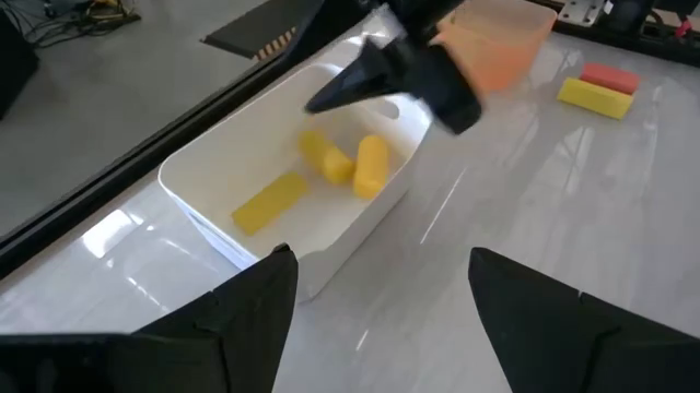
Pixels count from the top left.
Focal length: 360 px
Of point (673, 44) and point (383, 214), which sits deeper in the scene? Point (673, 44), I'd say.
Is point (343, 138) less than 0.3 m away from where the picture was taken? Write 1 for yes and 0 for no. 0
What's the length of the vector from point (673, 44) to point (383, 214) (m)? Roughly 0.525 m in a straight line.
is point (529, 261) nearer to camera compared to point (343, 46)
Write 1 for yes and 0 for no. 1
Determine whether point (537, 164) is positioned at a distance of less than 0.2 m from the camera. Write 1 for yes and 0 for no. 0
